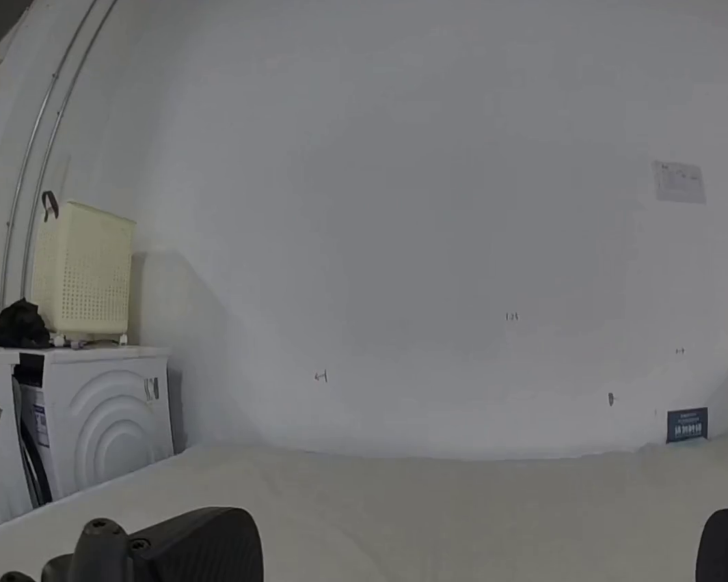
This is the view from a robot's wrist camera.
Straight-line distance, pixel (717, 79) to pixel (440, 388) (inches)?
The distance is about 71.1 inches.

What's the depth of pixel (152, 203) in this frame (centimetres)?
Depth: 169.3 centimetres.

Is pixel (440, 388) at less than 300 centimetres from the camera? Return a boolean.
True

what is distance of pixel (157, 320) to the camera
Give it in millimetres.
1592 millimetres or so.

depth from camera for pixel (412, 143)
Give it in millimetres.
Close to 1363 millimetres.

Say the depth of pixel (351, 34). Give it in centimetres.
Roughly 152.3 centimetres.

